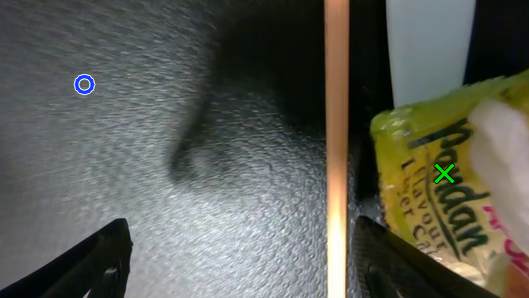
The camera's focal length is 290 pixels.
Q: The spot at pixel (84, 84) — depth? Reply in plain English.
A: Around 0.109 m.
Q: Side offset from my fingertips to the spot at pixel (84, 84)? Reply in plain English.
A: Looks like 0.060 m left.
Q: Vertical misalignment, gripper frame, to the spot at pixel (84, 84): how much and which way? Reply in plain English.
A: That's 0.044 m up, gripper frame.
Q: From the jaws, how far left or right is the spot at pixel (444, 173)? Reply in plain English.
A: Maybe 0.054 m right.
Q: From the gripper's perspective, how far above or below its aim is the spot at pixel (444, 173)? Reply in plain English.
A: Roughly 0.030 m up.
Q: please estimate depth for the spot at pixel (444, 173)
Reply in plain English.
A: 0.076 m, roughly.
